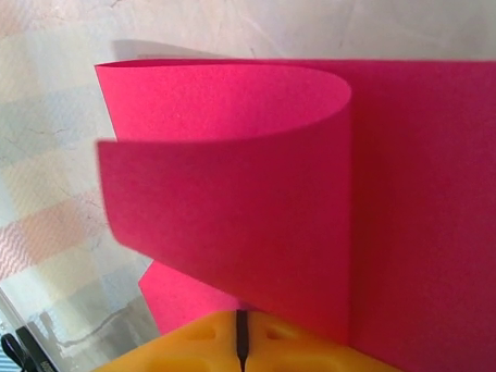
side shift to align with the paper at (471, 275): right by 2.7 cm
